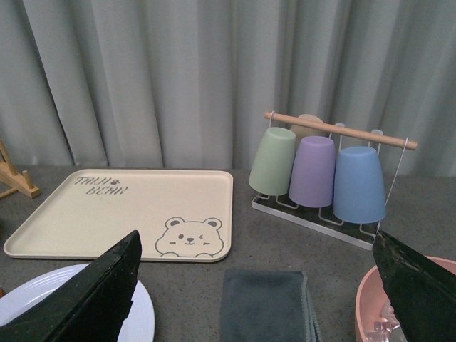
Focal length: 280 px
Input: For alignment with the folded dark cloth at [263, 307], would you move the gripper left or right? Tell me briefly.
Output: Right, that's it.
Input: Which way, up or down in the wrist camera picture, should the jaws move so they point straight at the folded dark cloth at [263, 307]? Tell me briefly.
Output: Head down to aim at the folded dark cloth at [263, 307].
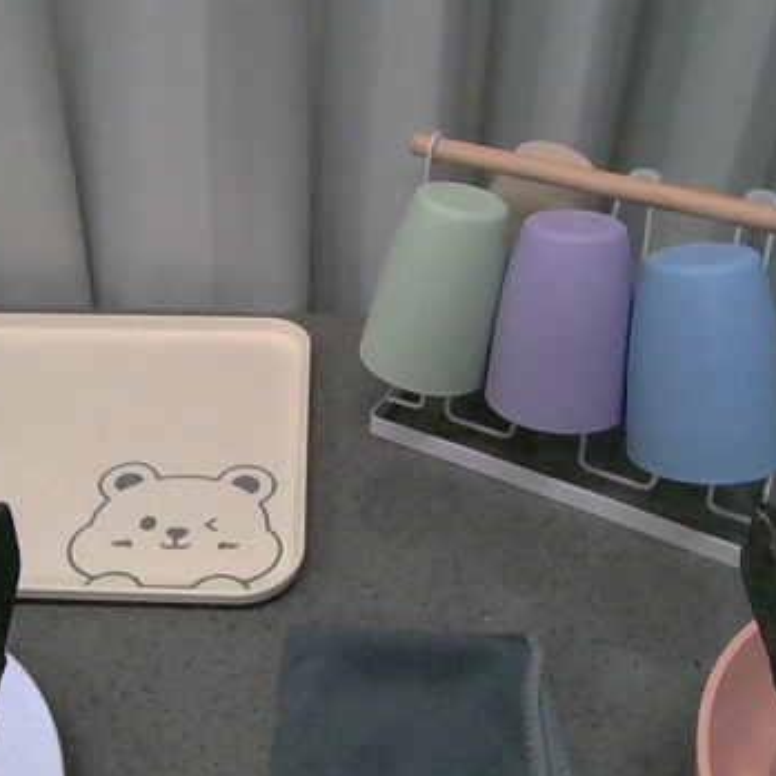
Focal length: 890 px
Input: For alignment with the grey cloth at [412, 743], would you move the gripper left or right? Tell me briefly.
Output: Right, that's it.
Input: Which way, up or down in the wrist camera picture, should the jaws move so they point straight at the grey cloth at [412, 743]? Tell me briefly.
Output: Head down to aim at the grey cloth at [412, 743].
